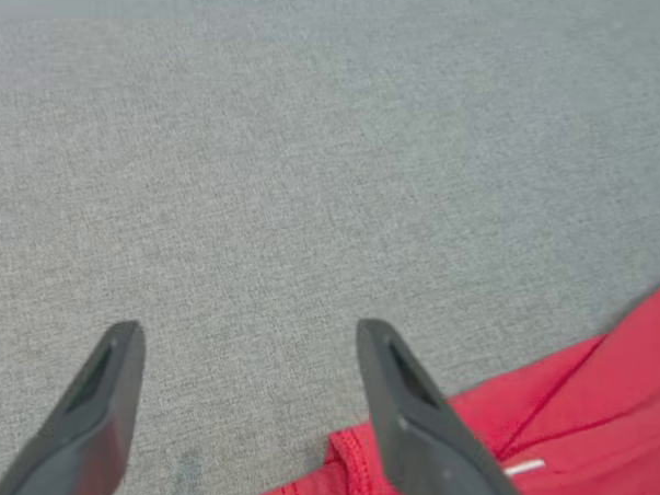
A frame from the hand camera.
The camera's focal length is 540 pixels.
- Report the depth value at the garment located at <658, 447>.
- Approximately 24.2 cm
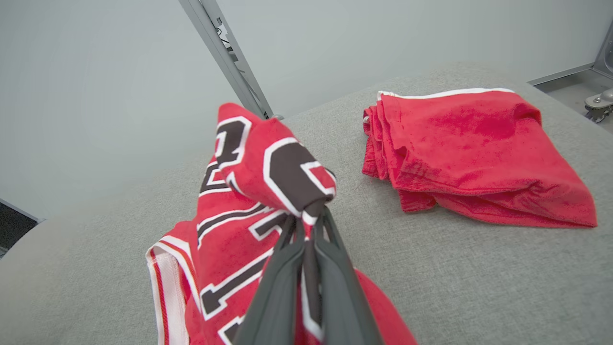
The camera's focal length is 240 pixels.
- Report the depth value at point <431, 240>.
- Approximately 18.6 cm
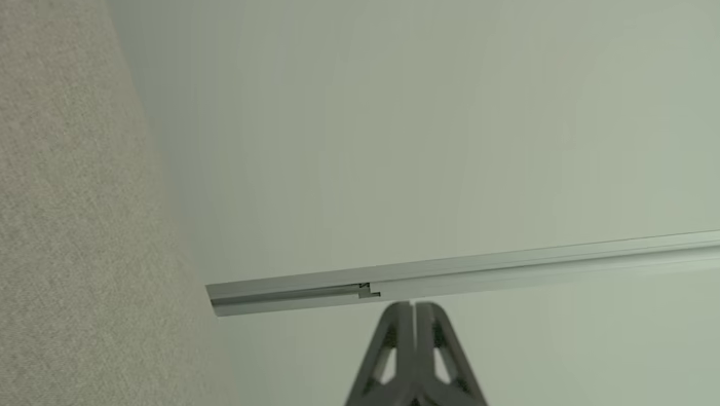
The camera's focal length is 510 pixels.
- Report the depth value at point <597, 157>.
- Approximately 54.5 cm
